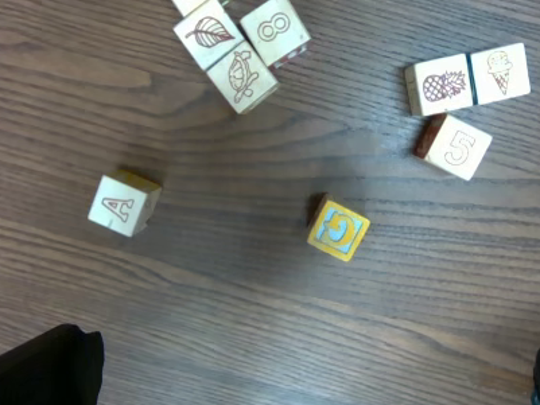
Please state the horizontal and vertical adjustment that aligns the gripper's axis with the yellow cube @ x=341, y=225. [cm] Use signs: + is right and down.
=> +2.4, +5.9
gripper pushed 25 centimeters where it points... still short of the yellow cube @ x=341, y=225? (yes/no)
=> no
